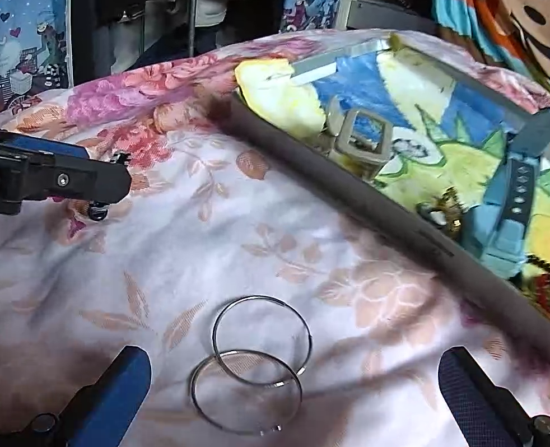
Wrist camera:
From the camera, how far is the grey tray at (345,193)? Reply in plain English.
It's about 8.2 inches away.

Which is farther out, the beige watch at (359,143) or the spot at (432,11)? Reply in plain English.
The spot at (432,11) is more distant.

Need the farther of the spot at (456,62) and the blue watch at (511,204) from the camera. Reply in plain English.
It would be the spot at (456,62).

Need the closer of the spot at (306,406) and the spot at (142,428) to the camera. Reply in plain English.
The spot at (142,428), by the look of it.

